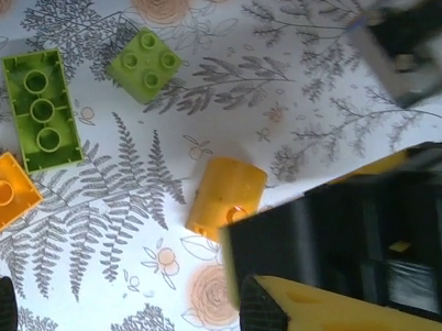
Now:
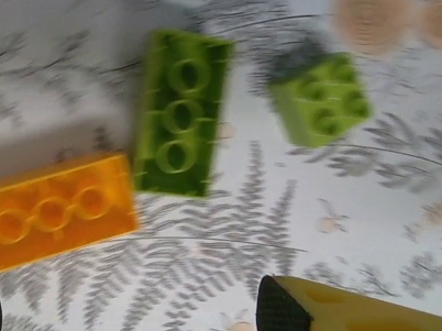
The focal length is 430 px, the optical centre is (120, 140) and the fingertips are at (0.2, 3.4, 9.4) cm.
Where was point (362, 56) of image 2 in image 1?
[167, 26]
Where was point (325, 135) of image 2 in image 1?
[152, 87]
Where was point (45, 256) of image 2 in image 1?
out of view
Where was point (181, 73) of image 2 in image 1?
[32, 81]
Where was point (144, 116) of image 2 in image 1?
[17, 119]
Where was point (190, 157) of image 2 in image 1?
[62, 136]
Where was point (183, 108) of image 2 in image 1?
[43, 105]
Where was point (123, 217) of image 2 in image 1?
[28, 194]
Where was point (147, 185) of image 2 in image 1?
[35, 165]
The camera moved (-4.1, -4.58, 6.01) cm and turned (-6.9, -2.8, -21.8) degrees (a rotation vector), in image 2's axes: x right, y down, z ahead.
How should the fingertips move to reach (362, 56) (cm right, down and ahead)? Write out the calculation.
Match in image 1: (167, 26)
Lens distortion: small
Without the rotation = (167, 26) rotated by (6.9, 2.8, 21.8) degrees = (241, 0)
Shift in x = 241 - 362 = -121 px
Pixels from centre = 241 - 120 = 121 px
Depth = (focal length * move right - pixels from centre * move ahead) / shift = (430 * (-4.1) - 121 * 6.01) / (-121) = (-1763 - 727.21) / (-121) = -2490.21 / (-121) = 20.6 cm
Right of the camera = (x - centre x) * depth / focal length = (362 - 120) * 20.6 / 430 = 11.6 cm
Down from the camera = (y - centre y) * depth / focal length = (56 - 140) * 20.6 / 430 = -4.0 cm
From the fingertips = (right, down, depth) - fingertips = (11.6, -4.0, 20.6) - (0.2, 3.4, 9.4) = (11.4, -7.4, 11.2) cm
Between the fingers? no
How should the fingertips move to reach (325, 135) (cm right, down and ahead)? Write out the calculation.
Match in image 1: (152, 87)
Lens distortion: small
Without the rotation = (152, 87) rotated by (6.9, 2.8, 21.8) degrees = (201, 54)
Shift in x = 201 - 325 = -124 px
Pixels from centre = 201 - 120 = 81 px
Depth = (focal length * move right - pixels from centre * move ahead) / shift = (430 * (-4.1) - 81 * 6.01) / (-124) = (-1763 - 486.81) / (-124) = -2249.81 / (-124) = 18.1 cm
Right of the camera = (x - centre x) * depth / focal length = (325 - 120) * 18.1 / 430 = 8.6 cm
Down from the camera = (y - centre y) * depth / focal length = (135 - 140) * 18.1 / 430 = -0.2 cm
From the fingertips = (right, down, depth) - fingertips = (8.6, -0.2, 18.1) - (0.2, 3.4, 9.4) = (8.4, -3.6, 8.7) cm
Between the fingers? no
